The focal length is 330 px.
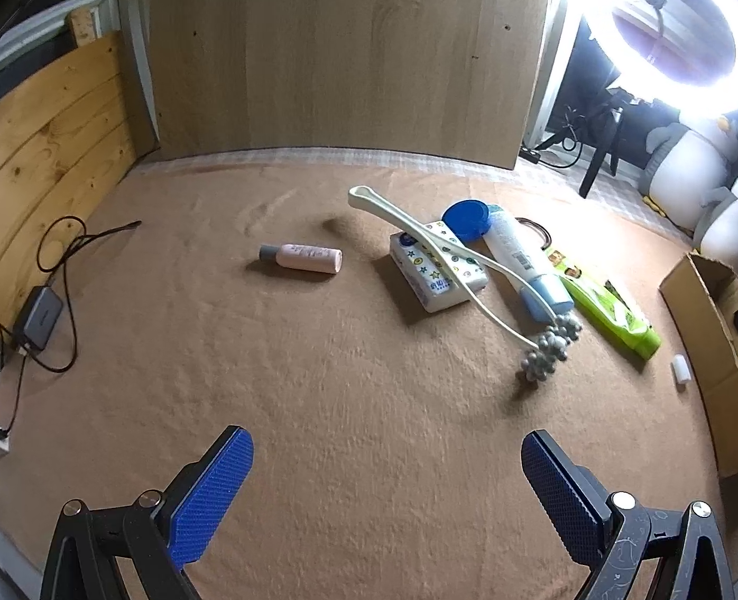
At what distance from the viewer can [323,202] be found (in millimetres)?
339

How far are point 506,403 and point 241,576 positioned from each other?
0.719ft

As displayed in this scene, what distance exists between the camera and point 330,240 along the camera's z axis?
11.98 inches

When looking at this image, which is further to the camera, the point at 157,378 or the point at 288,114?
the point at 288,114

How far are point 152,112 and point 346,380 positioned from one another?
2.063 ft

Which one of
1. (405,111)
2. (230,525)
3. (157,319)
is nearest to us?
(230,525)

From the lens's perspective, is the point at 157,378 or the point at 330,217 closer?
the point at 157,378

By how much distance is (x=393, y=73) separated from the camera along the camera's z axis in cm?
34.3

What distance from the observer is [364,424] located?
0.204m

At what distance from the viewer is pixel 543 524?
15.6cm

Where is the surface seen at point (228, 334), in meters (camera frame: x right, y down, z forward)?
(-0.113, 0.025, 0.243)

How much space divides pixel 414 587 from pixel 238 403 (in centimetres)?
17.0

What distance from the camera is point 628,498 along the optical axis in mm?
52

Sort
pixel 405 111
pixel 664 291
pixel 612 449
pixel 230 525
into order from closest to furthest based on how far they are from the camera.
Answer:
pixel 230 525 → pixel 612 449 → pixel 664 291 → pixel 405 111

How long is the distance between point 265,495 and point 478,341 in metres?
0.191

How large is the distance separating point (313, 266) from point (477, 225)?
0.154m

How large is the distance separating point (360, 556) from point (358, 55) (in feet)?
1.627

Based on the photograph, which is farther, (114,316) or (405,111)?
(405,111)

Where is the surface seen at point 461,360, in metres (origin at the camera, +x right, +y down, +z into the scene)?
(0.069, 0.044, 0.232)

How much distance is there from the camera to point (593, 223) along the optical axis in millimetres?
347

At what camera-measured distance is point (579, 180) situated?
0.422m

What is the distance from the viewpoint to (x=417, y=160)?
0.406 m

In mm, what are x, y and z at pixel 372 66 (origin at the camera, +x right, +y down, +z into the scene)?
(0, -298, 338)
